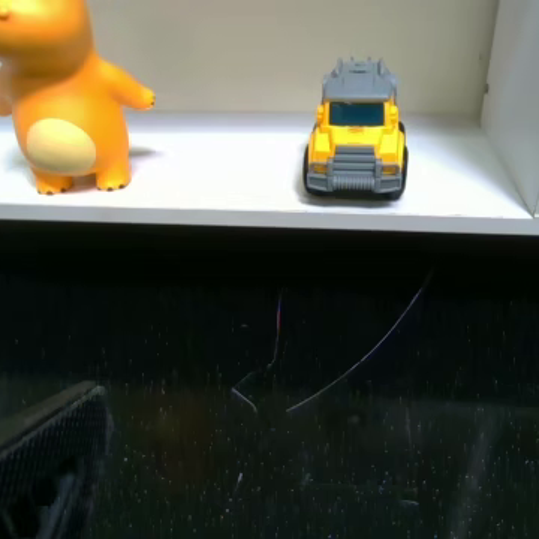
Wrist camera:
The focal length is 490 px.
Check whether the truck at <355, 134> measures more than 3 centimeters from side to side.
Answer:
yes
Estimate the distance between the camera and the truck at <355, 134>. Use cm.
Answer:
28 centimeters
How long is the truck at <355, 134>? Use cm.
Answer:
8 centimeters
